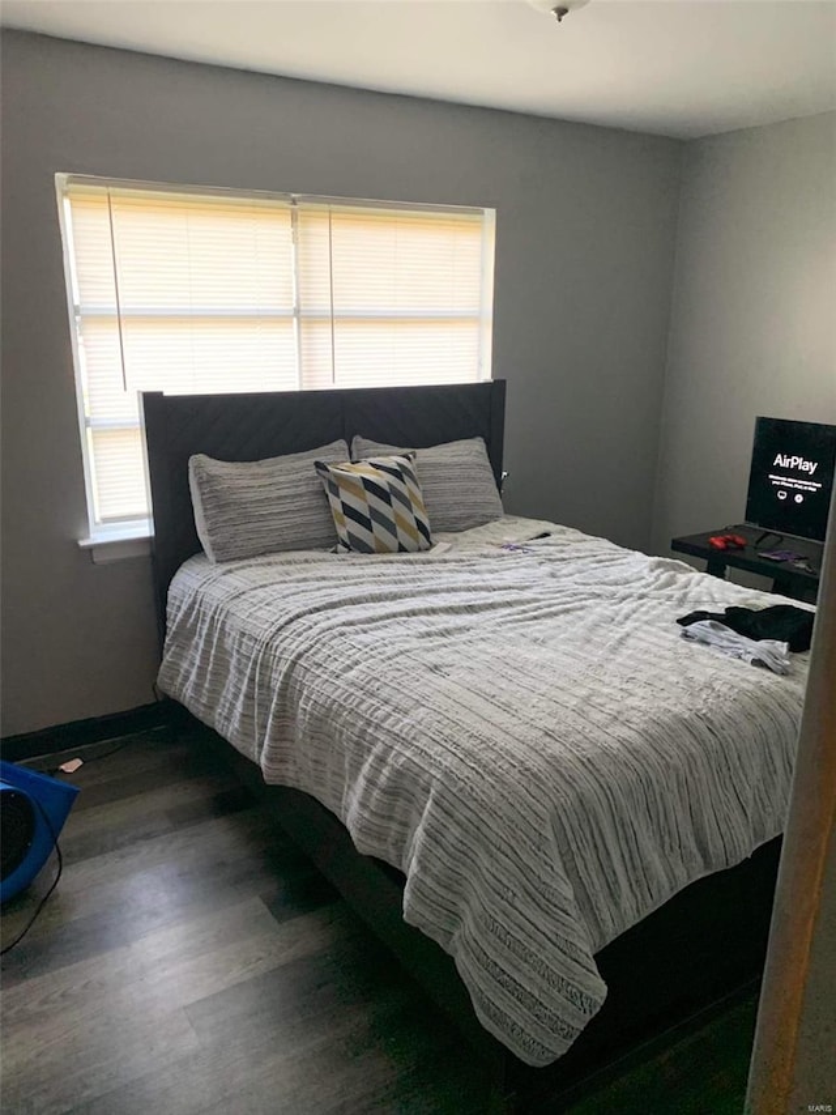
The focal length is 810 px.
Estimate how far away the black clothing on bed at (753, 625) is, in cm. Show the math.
Edge pixels: (678, 618), (809, 649)
Real span ≈ 36.4 cm
Span in pixels = √((809 − 678)² + (649 − 618)²) = 135 px
Depth = focal length × real span ÷ span in pixels = 810 × 36.4 ÷ 135 = 218.4 cm
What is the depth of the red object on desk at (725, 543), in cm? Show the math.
Edge pixels: (708, 542), (746, 542)
Real span ≈ 16.9 cm
Span in pixels = 746 − 708 = 38 px
Depth = focal length × real span ÷ span in pixels = 810 × 16.9 ÷ 38 = 360.2 cm
